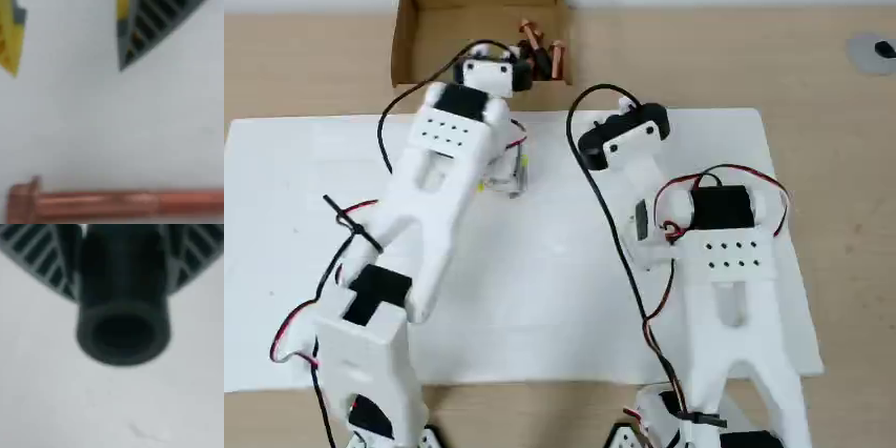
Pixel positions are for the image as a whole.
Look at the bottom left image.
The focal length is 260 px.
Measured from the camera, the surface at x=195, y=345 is 21.2 centimeters away.
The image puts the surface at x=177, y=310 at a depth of 20.6 centimeters.
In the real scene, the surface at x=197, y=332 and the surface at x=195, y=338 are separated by 0.5 centimeters, point to point.
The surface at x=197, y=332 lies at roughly 21.0 centimeters from the camera.
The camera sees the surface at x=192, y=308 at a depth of 20.6 centimeters.
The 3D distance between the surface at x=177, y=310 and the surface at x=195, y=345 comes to 3.3 centimeters.
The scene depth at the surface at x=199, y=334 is 21.0 centimeters.
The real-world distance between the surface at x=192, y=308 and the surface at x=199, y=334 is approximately 2.3 centimeters.
